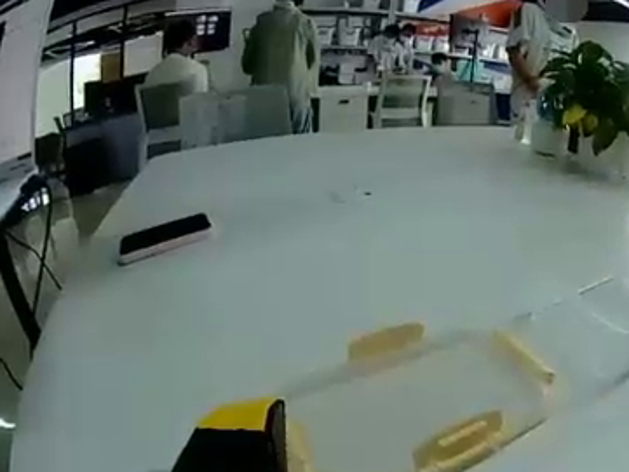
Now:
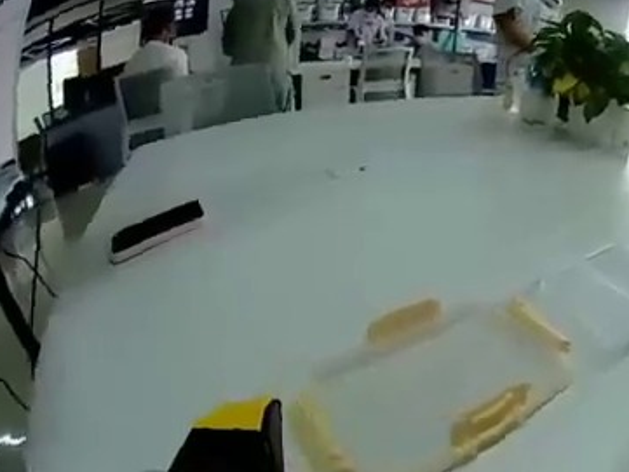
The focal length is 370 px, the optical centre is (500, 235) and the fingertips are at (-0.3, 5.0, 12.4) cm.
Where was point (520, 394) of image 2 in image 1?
[493, 422]
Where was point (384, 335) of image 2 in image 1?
[363, 355]
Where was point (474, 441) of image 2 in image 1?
[442, 465]
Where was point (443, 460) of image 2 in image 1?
out of view
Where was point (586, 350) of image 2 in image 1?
[572, 382]
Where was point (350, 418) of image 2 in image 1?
[323, 431]
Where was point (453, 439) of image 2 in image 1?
[418, 461]
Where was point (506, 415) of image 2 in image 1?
[479, 441]
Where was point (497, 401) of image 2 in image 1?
[466, 426]
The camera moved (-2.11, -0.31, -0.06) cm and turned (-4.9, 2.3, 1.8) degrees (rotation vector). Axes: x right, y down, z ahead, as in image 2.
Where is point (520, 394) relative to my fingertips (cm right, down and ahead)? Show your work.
Match in image 1: (493, 422)
Lens distortion: significant, but it mostly cancels in the depth
With the camera's turn undone = (493, 422) rotated by (4.9, -2.3, -1.8) degrees = (484, 384)
Shift in x = 484 − 520 = -36 px
Pixels from centre = 484 − 500 = -16 px
Depth = (focal length × move right − pixels from centre × move ahead) ÷ shift = (370 × (-2.11) − (-16) × (-0.06)) ÷ (-36) = (-780.7 − 0.96) ÷ (-36) = -781.66 ÷ (-36) = 21.7 cm
Right of the camera ≈ 1.2 cm
Down from the camera ≈ 10.0 cm
Offset = (right, down, depth) − fingertips = (1.2, 10.0, 21.7) − (-0.3, 5.0, 12.4) = (1.5, 5.0, 9.3) cm
Would the fingertips close on that exact spot? no
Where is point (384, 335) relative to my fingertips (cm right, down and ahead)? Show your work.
Match in image 1: (363, 355)
Lens distortion: too large to triangulate
Depth by eye ≈ 24.8 cm
Right of the camera ≈ -8.3 cm
Down from the camera ≈ 7.1 cm
Offset = (right, down, depth) − fingertips = (-8.3, 7.1, 24.8) − (-0.3, 5.0, 12.4) = (-8.0, 2.1, 12.4) cm
Would the fingertips close on that exact spot? no
